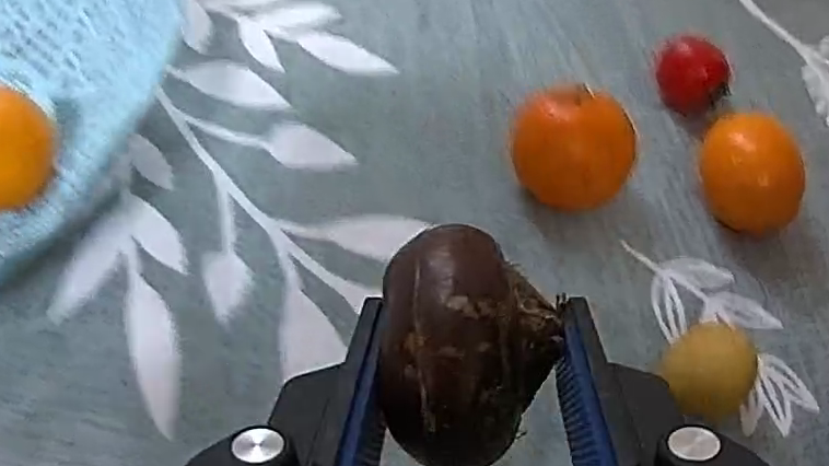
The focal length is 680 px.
Which side of centre would the small yellow fruit near (x=709, y=367) appear on in a copy of this photo wrongly mirrored left-to-right once, right or left?
left

Going left to right through the image, is the tangerine near (x=572, y=144) the first of the tangerine near (x=572, y=144) and the small yellow fruit near (x=709, y=367) you would count?
yes

In a camera coordinate system whose z axis points into the scene, would the dark brown fruit near (x=459, y=348) sit at a lower z than the small yellow fruit near (x=709, y=367)?
yes

Relative to the dark brown fruit near (x=459, y=348), does the small red tomato near (x=690, y=72) belong to the foreground or the background of the shot?
the background

For a person standing where the camera is and facing the same way, which hand, left or right, is farther from the tangerine near (x=572, y=144)?
left

Which direction of camera yaw, right or left, would bring the small red tomato near (x=690, y=72) closer to the middle of the image?
right

